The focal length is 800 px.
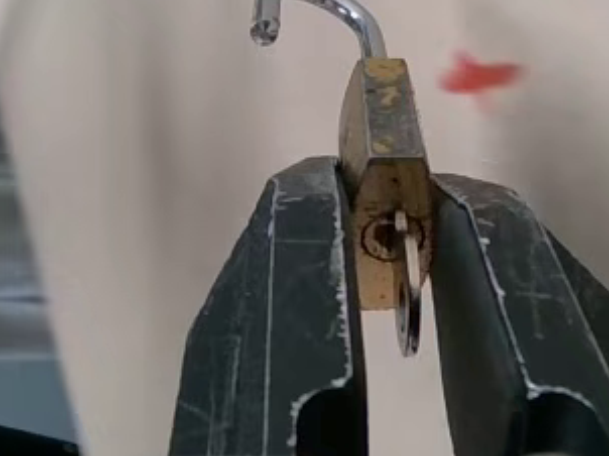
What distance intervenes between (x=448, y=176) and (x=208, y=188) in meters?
0.092

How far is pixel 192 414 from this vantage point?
0.207 ft

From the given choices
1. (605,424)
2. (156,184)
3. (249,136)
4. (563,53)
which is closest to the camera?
(605,424)

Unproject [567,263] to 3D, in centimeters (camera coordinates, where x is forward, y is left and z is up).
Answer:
(7.9, -2.6, -0.3)

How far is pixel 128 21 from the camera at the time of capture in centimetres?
22.5

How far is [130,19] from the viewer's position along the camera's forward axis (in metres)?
0.223

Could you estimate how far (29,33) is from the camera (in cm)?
29.1

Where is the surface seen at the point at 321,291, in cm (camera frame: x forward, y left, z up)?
(7.1, -0.2, -0.5)

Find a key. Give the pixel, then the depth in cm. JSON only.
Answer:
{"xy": [404, 281], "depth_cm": 9.5}

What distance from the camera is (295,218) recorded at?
0.082m

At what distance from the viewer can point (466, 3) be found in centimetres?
12.5

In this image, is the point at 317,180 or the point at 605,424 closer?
the point at 605,424

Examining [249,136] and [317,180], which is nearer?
[317,180]

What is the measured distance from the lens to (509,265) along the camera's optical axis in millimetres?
75

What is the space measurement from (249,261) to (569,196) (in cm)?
5.2

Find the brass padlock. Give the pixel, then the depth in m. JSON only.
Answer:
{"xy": [384, 132], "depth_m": 0.094}

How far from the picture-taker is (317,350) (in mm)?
65

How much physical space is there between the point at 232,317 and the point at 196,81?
130 mm

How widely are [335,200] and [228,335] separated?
25 mm
